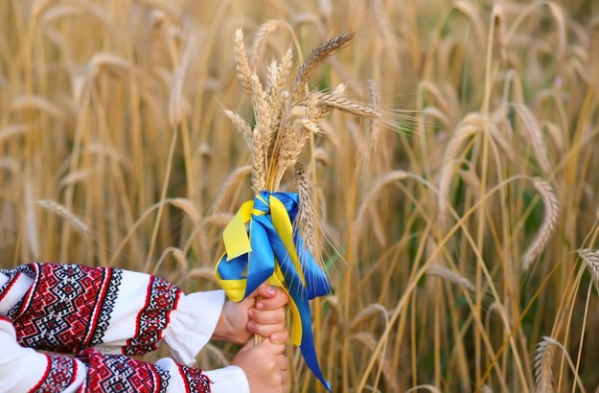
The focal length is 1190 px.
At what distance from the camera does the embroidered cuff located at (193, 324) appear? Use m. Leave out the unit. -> 1.45
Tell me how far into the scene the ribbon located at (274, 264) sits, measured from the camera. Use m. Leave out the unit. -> 1.36
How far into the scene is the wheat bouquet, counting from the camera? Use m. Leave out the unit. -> 1.34
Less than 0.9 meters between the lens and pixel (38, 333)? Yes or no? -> no
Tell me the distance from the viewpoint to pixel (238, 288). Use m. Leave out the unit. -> 1.39
